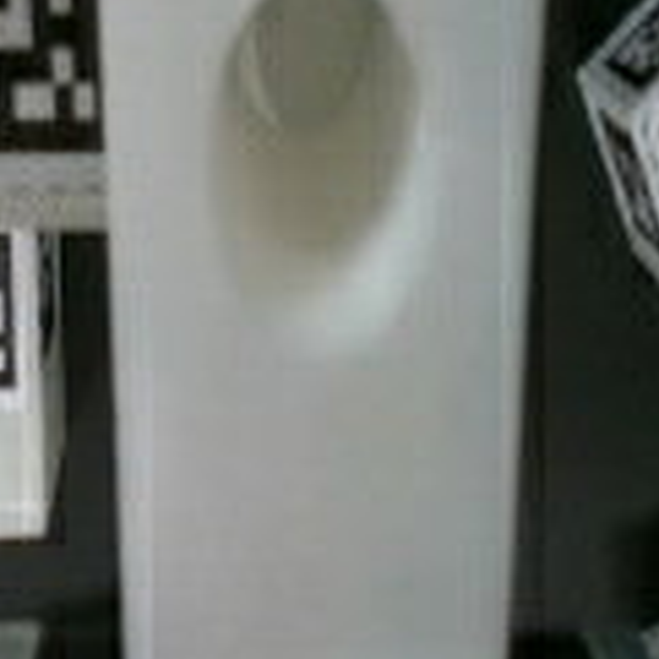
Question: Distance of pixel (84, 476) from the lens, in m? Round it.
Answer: 0.22 m

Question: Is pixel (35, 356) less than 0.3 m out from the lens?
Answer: yep

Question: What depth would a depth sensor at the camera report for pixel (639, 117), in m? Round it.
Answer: 0.19 m

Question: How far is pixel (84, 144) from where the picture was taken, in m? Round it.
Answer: 0.11 m

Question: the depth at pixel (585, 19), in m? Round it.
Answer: 0.21 m

